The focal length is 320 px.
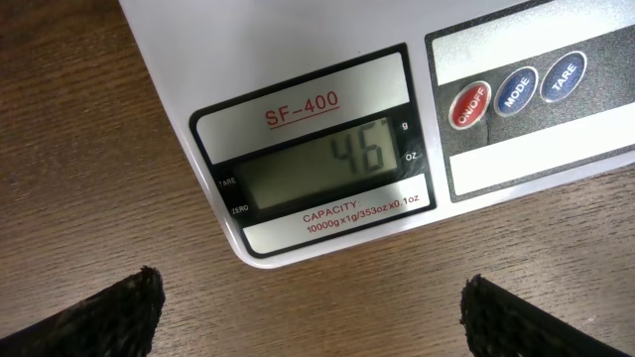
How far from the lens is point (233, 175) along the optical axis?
0.340ft

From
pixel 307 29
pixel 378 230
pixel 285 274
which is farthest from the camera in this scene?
pixel 285 274

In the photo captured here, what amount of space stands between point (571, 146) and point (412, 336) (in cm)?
10.0

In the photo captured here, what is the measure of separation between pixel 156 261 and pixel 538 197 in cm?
15.8

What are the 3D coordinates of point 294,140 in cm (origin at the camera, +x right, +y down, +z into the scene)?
(-0.7, -1.2, 10.1)

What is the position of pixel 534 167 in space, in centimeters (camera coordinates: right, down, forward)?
(7.3, -0.4, 10.8)

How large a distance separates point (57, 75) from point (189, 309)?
104mm

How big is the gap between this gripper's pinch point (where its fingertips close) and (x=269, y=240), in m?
0.027

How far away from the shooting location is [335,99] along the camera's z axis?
9.7cm

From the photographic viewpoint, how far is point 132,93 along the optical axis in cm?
11.6

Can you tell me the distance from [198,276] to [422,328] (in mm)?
100

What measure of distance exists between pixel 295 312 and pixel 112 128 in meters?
0.104

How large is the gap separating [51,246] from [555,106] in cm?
19.4

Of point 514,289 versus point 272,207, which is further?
point 514,289

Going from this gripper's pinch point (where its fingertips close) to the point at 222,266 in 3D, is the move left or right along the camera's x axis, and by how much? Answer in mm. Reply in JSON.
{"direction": "left", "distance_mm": 39}

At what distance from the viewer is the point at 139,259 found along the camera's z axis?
0.133 m

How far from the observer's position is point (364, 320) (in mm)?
142

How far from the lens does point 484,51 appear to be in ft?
0.307

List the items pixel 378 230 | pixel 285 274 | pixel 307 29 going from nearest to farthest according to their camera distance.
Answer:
pixel 307 29 → pixel 378 230 → pixel 285 274

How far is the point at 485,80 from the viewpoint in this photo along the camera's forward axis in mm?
97

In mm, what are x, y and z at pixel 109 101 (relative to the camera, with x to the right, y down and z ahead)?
(-76, -28, 116)

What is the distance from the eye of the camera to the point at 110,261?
0.435 ft

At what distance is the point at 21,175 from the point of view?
123 mm

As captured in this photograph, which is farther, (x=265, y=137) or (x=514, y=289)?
(x=514, y=289)

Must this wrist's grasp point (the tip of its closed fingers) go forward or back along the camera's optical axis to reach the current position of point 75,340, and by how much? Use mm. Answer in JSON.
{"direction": "back", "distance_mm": 29}

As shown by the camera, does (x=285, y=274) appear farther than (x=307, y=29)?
Yes

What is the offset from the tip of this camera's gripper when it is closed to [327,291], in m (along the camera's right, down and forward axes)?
(0.005, 0.014, 0.042)
